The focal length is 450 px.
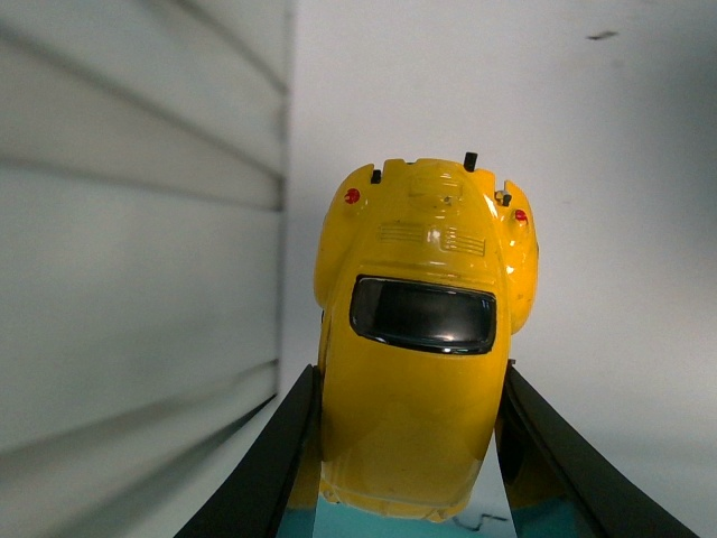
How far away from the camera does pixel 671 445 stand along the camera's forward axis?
0.942 ft

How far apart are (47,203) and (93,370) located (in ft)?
0.257

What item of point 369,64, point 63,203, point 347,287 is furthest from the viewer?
point 369,64

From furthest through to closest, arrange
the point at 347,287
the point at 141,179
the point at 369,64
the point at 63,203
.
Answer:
the point at 369,64 > the point at 141,179 > the point at 63,203 > the point at 347,287

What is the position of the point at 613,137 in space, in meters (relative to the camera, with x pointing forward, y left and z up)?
(0.295, -0.170, 0.092)

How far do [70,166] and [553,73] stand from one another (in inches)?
11.80

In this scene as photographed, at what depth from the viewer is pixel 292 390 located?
0.084 metres

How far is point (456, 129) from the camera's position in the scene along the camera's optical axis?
335mm

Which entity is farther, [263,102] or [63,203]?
[263,102]

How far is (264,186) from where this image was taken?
1.232 ft

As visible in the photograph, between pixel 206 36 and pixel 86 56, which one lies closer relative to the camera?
pixel 86 56

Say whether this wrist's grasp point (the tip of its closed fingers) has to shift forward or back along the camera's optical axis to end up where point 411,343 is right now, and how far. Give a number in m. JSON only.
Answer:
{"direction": "back", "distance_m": 0.022}

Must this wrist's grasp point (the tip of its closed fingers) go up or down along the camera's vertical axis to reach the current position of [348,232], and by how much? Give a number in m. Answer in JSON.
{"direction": "up", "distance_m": 0.030}

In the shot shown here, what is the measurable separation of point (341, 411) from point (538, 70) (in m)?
0.311

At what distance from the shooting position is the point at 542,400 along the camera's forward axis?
8.2 cm

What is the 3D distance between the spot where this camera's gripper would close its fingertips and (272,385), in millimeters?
319

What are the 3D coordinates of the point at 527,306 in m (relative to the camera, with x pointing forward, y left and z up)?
(0.093, -0.035, -0.006)

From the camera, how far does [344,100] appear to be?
14.45 inches

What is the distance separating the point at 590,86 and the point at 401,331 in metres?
0.297

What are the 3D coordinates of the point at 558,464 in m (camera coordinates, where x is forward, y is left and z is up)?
(0.069, -0.031, -0.029)

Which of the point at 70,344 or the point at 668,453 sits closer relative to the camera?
the point at 70,344

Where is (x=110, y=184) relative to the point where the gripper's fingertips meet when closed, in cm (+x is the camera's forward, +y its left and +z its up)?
(11.4, 12.9, 6.6)

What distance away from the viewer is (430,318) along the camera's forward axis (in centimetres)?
8.0

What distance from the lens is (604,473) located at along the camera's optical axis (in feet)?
0.224

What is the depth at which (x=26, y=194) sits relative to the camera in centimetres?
17.7

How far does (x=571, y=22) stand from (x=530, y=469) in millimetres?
324

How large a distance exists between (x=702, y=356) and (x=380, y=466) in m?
0.288
